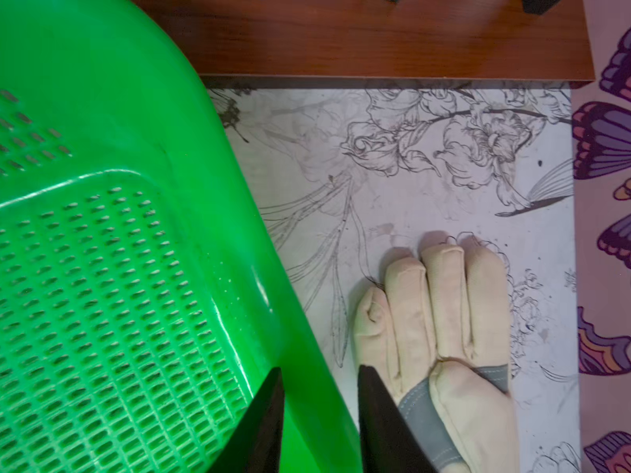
Report the depth value at the beige glove @ <443, 320>. (Unit: m) Answer in JSON.
Answer:
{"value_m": 0.206}
Give me the range from the camera to pixel <33, 334>. (Unit: m) Answer in JSON.
Answer:
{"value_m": 0.139}
Estimate the camera's range to pixel <284, 148>. (Unit: m) Answer in JSON.
Answer:
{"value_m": 0.198}
Pixel <521, 382> — depth? (Unit: m) Answer in JSON.
Answer:
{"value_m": 0.243}
Depth to pixel <129, 272>, please. (Unit: m) Answer in JSON.
Answer:
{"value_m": 0.150}
What depth does the camera see pixel <385, 84> at? (Unit: m) Answer in JSON.
Answer:
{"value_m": 0.216}
the depth at pixel <517, 453>? (Unit: m) Answer in JSON.
Answer:
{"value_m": 0.220}
